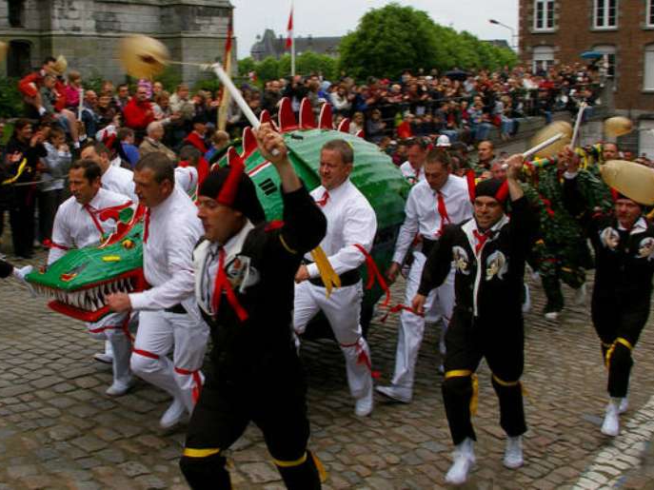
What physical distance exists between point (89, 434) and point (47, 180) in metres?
7.19

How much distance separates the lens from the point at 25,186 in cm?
1229

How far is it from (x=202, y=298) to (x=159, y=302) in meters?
0.75

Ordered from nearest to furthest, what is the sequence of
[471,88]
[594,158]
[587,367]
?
[587,367], [594,158], [471,88]

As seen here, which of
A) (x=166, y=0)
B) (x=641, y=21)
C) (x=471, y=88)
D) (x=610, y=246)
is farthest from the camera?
(x=641, y=21)

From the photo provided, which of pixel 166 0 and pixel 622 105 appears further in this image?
pixel 622 105

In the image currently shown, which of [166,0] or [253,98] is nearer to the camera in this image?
[253,98]

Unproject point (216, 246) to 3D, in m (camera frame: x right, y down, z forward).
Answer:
(-0.58, 0.01, 4.46)

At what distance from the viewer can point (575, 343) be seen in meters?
9.36

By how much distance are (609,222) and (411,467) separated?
270 centimetres

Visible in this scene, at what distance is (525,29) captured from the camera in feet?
182

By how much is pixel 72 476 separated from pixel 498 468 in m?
2.90

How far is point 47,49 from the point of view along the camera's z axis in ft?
86.0

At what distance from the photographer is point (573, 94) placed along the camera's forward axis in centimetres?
2924

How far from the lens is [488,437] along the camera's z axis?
21.5 ft

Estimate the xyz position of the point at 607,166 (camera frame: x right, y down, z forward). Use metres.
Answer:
(2.23, -0.62, 6.79)

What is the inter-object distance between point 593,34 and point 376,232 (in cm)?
4998

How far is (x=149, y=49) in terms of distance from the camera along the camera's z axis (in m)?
5.02

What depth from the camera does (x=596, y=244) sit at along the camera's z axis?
711 cm

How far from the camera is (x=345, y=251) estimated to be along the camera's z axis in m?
6.38

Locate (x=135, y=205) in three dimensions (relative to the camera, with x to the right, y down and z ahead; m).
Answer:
(-1.62, -0.33, 7.24)

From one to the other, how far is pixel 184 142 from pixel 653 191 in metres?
7.91

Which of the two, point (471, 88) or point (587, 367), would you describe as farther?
point (471, 88)
